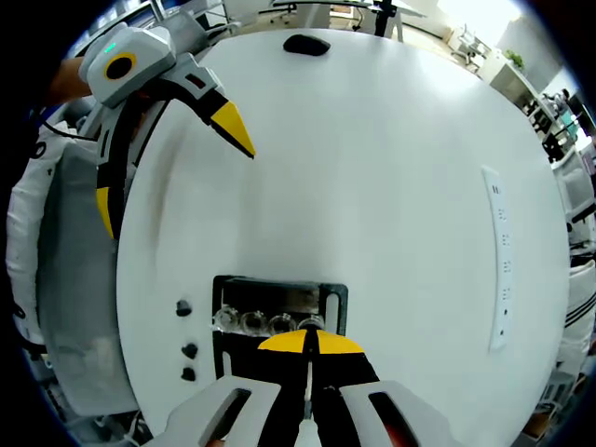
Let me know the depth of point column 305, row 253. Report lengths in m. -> The camera is 0.196 metres from point column 305, row 253.
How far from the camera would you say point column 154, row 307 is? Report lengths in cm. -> About 18.4 centimetres.
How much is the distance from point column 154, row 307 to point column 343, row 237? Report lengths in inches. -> About 9.8 inches apart.
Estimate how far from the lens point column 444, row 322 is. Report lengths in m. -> Depth: 0.180 metres.
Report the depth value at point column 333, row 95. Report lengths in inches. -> It's roughly 9.3 inches from the lens.
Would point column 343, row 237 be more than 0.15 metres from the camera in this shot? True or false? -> True
